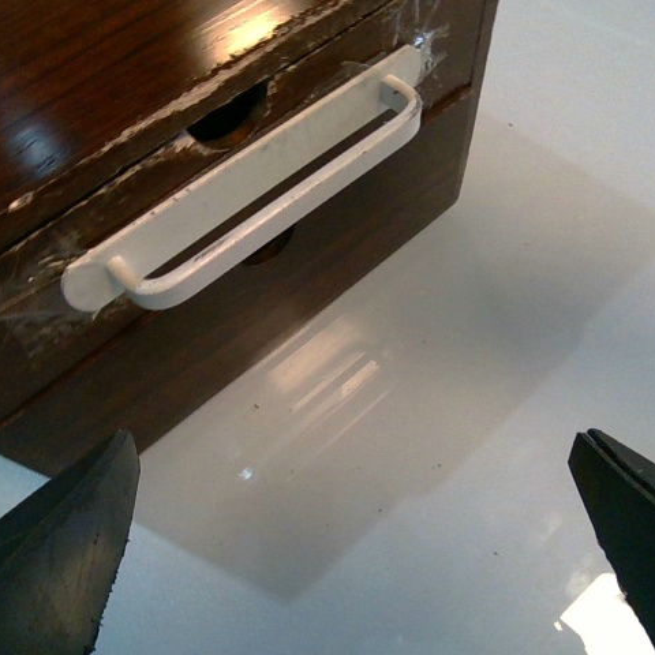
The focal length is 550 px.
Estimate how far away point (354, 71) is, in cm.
25.2
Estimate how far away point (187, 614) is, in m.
0.310
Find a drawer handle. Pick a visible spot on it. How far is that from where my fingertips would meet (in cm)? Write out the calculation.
Where the fingertips would meet: pixel (347, 449), depth ~ 10.2 cm
Drawer handle: pixel (113, 269), depth ~ 21.4 cm
Ahead = object depth - fingertip depth = 21.4 - 10.2 = 11.2 cm
Right of the fingertips ~ -8.2 cm
Down from the fingertips ~ -4.7 cm
Straight-line distance = sqrt(ahead**2 + right**2 + down**2) = sqrt(11.2**2 + (-8.2)**2 + (-4.7)**2) = 14.7 cm
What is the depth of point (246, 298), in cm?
31.4
